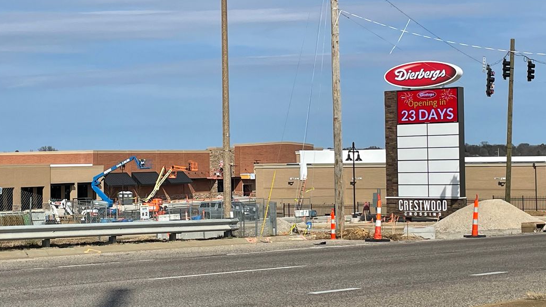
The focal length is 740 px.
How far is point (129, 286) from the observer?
12.6 metres

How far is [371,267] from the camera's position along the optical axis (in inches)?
600

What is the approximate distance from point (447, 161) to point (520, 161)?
40.8 metres

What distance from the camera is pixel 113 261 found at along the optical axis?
17.4 m

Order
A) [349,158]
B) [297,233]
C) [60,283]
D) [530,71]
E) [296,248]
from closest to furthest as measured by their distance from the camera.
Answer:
[60,283], [296,248], [297,233], [530,71], [349,158]

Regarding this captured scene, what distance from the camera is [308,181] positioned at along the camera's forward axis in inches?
2933

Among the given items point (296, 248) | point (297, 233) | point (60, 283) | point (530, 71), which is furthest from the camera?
point (530, 71)

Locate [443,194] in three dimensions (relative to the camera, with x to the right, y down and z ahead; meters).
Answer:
(9.20, 2.19, 40.16)

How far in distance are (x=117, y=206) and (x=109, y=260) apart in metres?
49.1

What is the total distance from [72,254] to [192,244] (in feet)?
12.7

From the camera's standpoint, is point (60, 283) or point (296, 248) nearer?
point (60, 283)

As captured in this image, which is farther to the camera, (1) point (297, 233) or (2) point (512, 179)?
(2) point (512, 179)

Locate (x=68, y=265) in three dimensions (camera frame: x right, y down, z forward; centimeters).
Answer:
(-459, 251, 1659)

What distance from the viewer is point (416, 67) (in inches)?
1587

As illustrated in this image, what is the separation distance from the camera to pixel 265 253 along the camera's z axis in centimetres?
1961

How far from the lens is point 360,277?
13540mm

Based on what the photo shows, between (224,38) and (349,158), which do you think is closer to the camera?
(224,38)

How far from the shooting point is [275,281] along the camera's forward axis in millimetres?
12957

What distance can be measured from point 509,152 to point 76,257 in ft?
99.0

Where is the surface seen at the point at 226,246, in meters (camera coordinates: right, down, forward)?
(-1.35, 2.71, 21.64)

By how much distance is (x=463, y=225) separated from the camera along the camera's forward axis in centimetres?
3212

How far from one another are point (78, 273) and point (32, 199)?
57.9m

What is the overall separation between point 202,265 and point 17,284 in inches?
168
